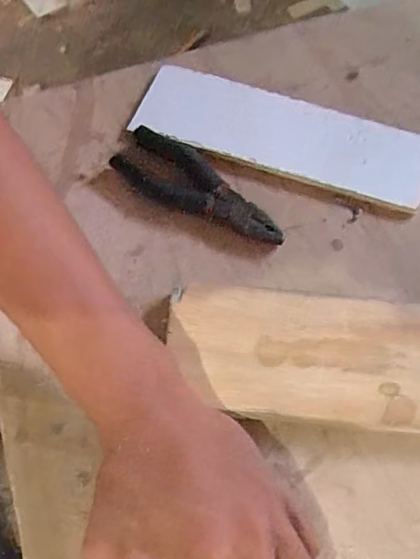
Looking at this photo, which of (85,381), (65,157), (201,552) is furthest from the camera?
(65,157)

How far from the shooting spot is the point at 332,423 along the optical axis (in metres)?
0.337

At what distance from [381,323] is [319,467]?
101 mm

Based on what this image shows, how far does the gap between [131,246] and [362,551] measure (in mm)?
254

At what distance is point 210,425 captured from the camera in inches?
12.30

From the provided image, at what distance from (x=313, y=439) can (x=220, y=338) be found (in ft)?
0.284

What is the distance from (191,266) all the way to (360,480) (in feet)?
0.600

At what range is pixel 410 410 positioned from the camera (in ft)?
1.107

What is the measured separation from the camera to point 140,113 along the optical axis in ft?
1.430

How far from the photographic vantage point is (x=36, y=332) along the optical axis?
0.952 ft

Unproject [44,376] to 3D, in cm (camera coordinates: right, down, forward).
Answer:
(-11.3, 6.6, 36.8)

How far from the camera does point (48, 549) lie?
0.326 m

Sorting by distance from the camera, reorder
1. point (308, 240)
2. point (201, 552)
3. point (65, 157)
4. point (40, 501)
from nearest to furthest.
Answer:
point (201, 552) → point (40, 501) → point (308, 240) → point (65, 157)

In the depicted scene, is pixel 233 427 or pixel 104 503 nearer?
pixel 104 503

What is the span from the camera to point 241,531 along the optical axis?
26.4 cm

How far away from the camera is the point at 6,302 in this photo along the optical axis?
0.289 m

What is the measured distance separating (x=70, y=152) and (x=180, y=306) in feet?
0.601

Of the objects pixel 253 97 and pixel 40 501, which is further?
pixel 253 97

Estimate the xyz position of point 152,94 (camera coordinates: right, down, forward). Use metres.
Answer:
(-0.047, -0.153, 0.439)

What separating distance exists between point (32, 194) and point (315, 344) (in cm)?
19.9

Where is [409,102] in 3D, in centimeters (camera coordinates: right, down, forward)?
(16.9, -15.0, 45.6)

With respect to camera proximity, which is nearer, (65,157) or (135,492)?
(135,492)

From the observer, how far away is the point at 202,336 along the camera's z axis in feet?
1.176
